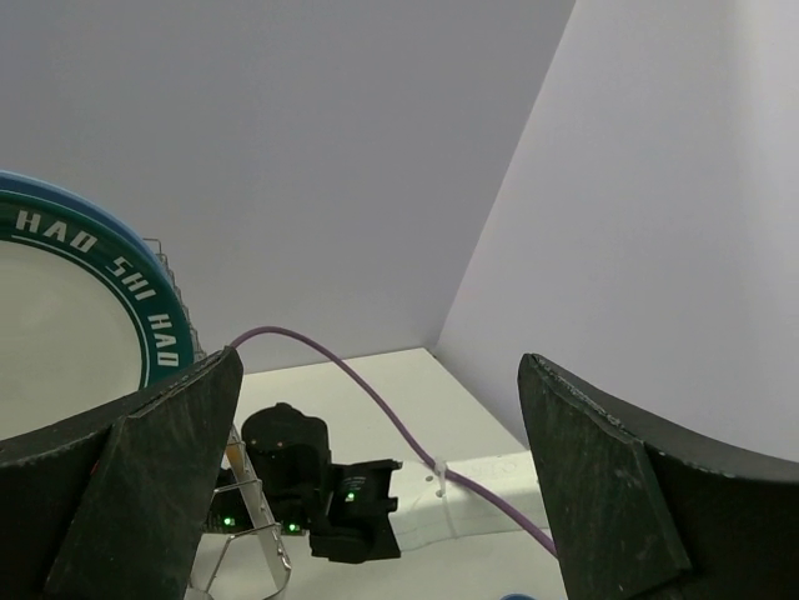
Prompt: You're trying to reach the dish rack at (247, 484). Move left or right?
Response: Left.

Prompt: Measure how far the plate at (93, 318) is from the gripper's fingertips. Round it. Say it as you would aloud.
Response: Twenty-one centimetres.

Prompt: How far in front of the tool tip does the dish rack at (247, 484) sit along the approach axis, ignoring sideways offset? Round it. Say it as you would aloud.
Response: Two centimetres.

